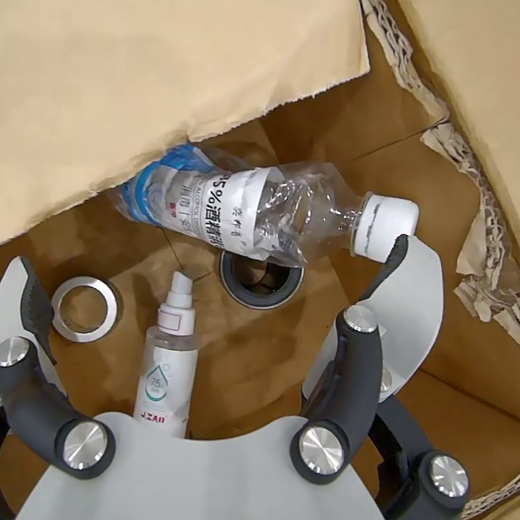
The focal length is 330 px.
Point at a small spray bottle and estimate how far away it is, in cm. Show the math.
Location: (166, 354)
Opposite edges: (144, 349), (197, 357)
Apparent size = √((197 − 144)² + (357 − 349)²) = 54 px
True size ≈ 3.6 cm
Depth = focal length × true size ÷ apparent size = 330 × 3.6 ÷ 54 = 22.0 cm
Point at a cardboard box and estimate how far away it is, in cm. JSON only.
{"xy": [477, 16], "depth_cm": 10.6}
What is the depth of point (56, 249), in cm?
24.4
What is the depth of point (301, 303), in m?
0.26
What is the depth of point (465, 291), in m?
0.13
